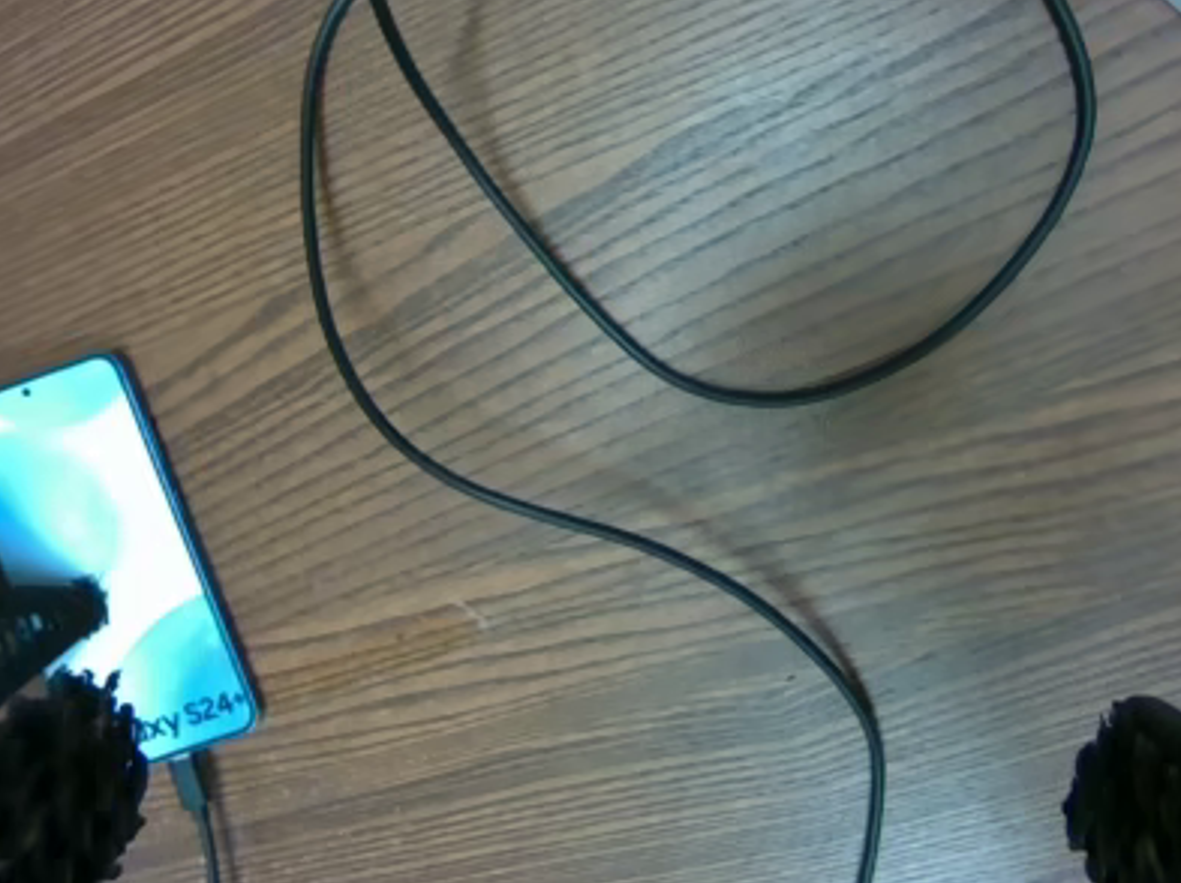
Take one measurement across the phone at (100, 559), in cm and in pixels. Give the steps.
Actual size: about 15.9 cm
Opposite edges: (27, 378), (178, 751)
Size in pixels = sqrt((178 - 27)^2 + (751 - 378)^2) = 402 px
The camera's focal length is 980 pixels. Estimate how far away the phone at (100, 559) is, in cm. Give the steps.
Depth = focal length * actual size / size in pixels = 980 * 15.9 / 402 = 38.8 cm
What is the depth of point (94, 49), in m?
0.359
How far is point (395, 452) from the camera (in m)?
0.359
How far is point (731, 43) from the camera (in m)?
0.313
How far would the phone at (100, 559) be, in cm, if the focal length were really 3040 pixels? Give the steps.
Depth = focal length * actual size / size in pixels = 3040 * 15.9 / 402 = 120.2 cm
